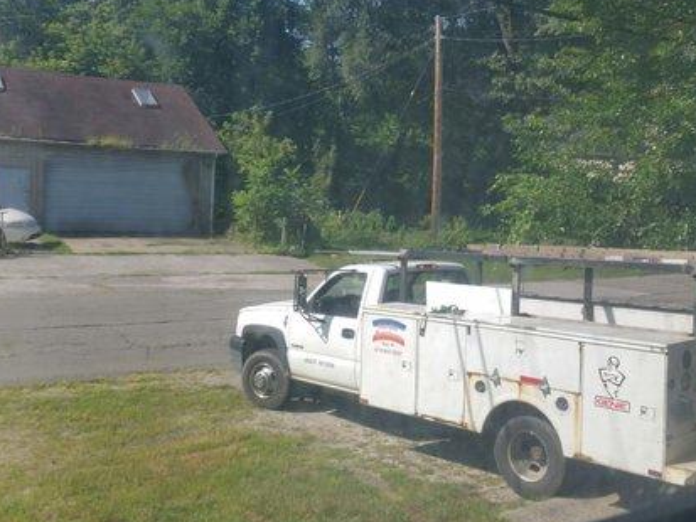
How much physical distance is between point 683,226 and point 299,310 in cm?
593

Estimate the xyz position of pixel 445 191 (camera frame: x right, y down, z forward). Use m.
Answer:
(2.10, -1.51, 21.51)

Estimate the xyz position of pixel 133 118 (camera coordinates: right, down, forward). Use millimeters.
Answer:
(-4617, -3075, 21791)

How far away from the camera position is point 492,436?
7758 mm

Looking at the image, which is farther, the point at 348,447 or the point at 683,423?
the point at 348,447

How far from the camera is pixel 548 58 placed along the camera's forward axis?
46.3ft

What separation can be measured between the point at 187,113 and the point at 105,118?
2.03 m

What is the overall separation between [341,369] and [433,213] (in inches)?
474

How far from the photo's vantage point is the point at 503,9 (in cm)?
1432

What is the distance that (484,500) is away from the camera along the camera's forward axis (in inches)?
268

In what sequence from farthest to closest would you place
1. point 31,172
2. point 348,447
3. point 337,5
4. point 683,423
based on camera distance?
point 31,172 > point 337,5 > point 348,447 > point 683,423

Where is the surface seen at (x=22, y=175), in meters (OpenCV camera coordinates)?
(-6.12, -1.60, 19.08)

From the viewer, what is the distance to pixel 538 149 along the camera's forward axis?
50.0 ft

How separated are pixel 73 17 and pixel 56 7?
500mm

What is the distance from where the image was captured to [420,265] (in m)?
9.35

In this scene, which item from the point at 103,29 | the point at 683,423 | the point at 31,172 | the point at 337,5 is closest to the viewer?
the point at 683,423

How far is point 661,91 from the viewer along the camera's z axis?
1313 centimetres

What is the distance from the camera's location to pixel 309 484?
22.5 feet

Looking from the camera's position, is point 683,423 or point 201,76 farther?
point 201,76

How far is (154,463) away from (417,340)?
223 cm

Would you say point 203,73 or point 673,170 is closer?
point 673,170

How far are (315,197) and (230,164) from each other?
2.33 meters

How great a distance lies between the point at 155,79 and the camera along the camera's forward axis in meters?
19.9
